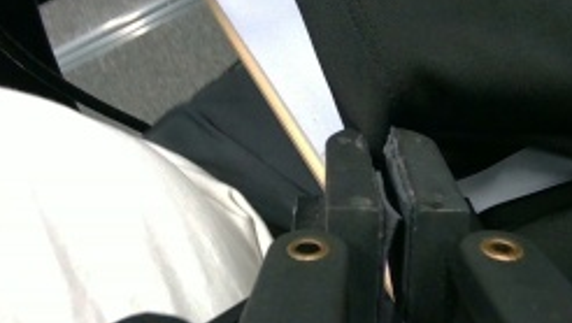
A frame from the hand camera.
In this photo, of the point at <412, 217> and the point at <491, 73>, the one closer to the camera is the point at <412, 217>.
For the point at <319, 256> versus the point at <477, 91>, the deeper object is the point at <477, 91>.
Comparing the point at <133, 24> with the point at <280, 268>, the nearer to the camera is the point at <280, 268>.
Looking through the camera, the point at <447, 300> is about 7.9 cm away.
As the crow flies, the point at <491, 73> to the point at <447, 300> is 8.9 cm.
